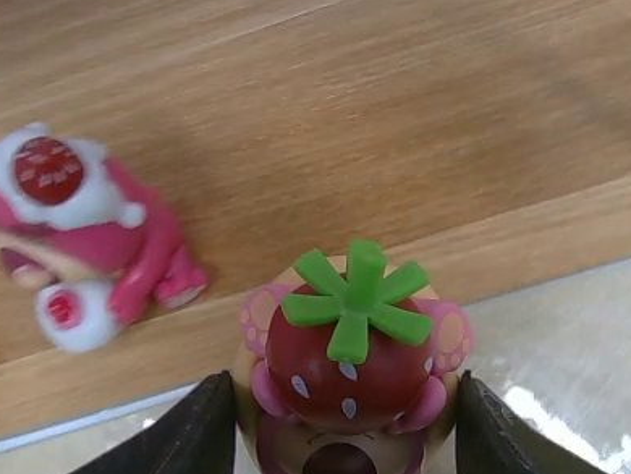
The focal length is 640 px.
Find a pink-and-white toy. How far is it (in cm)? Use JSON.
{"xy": [86, 238], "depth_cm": 13.4}
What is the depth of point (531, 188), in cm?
17.0
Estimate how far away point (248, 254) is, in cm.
17.9
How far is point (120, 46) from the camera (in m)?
0.195
